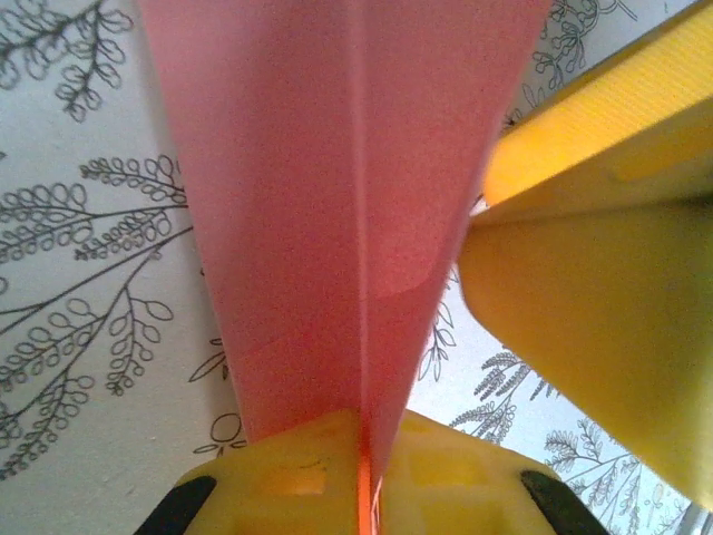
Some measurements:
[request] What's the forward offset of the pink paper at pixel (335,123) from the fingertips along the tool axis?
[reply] 1.9 centimeters
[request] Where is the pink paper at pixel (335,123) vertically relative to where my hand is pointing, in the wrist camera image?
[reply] up 6.0 centimeters
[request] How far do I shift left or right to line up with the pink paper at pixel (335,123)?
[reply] left 0.7 centimeters
